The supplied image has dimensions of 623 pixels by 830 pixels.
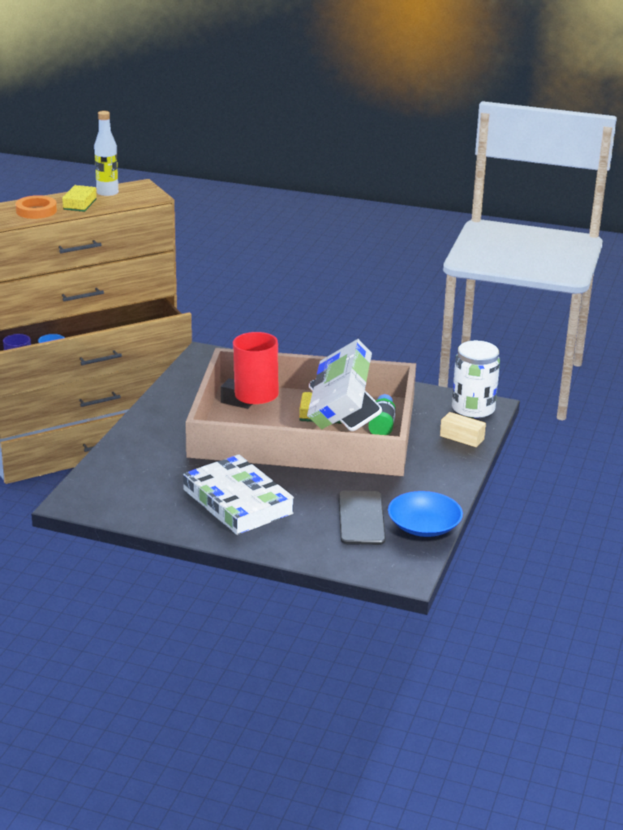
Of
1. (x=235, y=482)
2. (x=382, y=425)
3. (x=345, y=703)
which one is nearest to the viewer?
(x=235, y=482)

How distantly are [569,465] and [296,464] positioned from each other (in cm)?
181.2

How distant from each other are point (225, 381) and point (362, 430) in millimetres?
293

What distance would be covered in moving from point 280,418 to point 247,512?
14.94 inches

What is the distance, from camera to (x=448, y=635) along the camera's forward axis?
3.574 meters

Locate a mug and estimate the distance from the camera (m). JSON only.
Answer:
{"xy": [255, 367], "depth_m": 2.735}

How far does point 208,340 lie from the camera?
4.937m

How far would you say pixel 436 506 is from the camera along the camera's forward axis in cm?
253.1

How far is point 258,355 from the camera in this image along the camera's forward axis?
2.722m

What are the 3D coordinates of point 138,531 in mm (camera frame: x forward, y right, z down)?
(2464, -293, 197)

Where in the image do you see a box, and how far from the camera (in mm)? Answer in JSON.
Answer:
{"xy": [340, 384], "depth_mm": 2664}

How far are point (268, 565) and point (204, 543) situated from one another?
122 millimetres

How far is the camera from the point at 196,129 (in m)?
6.175

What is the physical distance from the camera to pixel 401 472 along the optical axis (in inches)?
103.74

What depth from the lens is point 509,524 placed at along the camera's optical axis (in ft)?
13.142

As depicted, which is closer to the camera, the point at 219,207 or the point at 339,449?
the point at 339,449

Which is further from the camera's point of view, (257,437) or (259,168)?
(259,168)

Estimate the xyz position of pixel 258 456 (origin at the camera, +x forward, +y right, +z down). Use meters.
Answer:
(2.657, -0.097, 0.076)

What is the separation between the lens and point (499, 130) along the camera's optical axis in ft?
14.920
